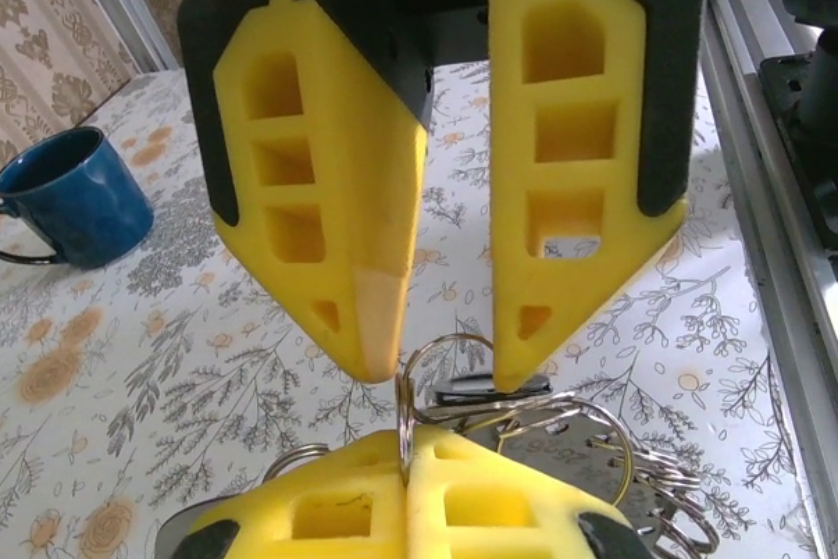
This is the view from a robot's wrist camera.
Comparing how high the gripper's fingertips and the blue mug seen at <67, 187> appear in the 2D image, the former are lower.
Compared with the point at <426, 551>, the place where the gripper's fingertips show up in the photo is higher.
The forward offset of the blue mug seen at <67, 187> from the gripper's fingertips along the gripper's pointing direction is 30.4 centimeters.
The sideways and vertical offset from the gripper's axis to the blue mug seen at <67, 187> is 24.4 centimeters to the left and 5.2 centimeters down.
